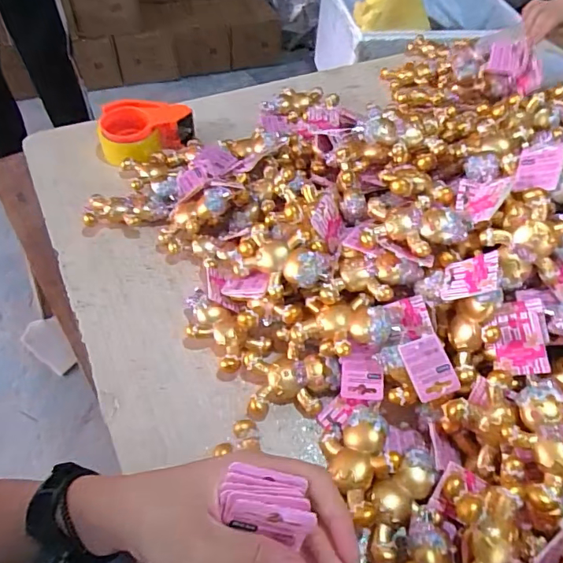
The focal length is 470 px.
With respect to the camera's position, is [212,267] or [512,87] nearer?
[212,267]

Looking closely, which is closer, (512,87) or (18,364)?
(512,87)

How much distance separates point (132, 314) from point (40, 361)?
37.00 inches

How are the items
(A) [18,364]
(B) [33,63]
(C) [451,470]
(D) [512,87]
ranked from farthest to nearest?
(B) [33,63] > (A) [18,364] > (D) [512,87] > (C) [451,470]

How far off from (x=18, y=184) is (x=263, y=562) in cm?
114.6

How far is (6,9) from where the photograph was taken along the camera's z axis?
156.4 cm

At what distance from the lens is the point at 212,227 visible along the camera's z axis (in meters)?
0.663

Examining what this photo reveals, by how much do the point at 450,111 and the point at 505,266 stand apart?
1.206 feet

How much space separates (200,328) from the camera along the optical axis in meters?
0.564

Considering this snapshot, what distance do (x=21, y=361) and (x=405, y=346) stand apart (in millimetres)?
1274

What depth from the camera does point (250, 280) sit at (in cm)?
57.6

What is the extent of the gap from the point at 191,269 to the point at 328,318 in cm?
23.0

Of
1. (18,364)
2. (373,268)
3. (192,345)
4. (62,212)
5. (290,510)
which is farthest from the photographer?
(18,364)

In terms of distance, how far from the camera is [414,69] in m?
0.987

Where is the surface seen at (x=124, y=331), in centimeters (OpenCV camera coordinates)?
(-19.6, 6.1, 59.4)

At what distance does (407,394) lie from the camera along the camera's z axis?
19.55 inches

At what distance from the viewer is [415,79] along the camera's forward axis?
0.972 metres

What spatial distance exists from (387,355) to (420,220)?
15.3cm

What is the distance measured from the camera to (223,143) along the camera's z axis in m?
0.792

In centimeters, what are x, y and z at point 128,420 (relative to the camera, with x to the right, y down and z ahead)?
(-16.8, 15.3, 52.8)

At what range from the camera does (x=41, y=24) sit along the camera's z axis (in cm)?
159.6

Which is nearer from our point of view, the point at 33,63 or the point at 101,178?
the point at 101,178

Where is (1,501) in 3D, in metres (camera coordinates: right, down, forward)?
(-0.214, 0.168, 0.371)
